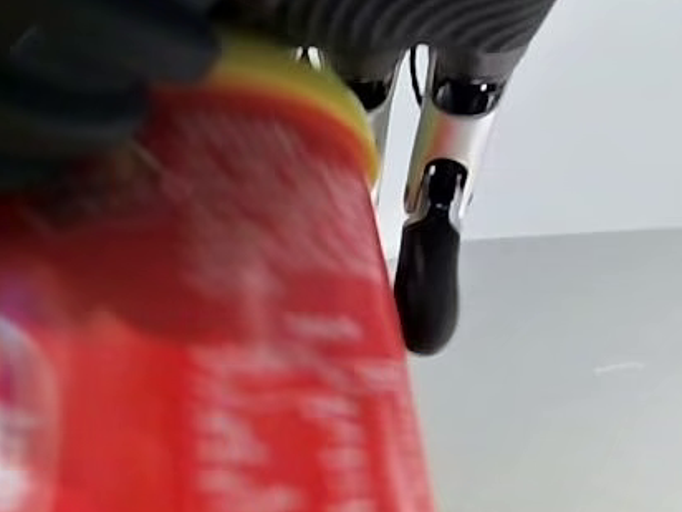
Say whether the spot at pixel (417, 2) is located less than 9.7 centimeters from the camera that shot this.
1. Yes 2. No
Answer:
1.
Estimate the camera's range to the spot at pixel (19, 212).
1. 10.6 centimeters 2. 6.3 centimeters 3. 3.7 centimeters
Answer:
2.
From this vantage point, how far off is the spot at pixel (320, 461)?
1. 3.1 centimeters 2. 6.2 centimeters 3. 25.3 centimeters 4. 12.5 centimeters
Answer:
2.
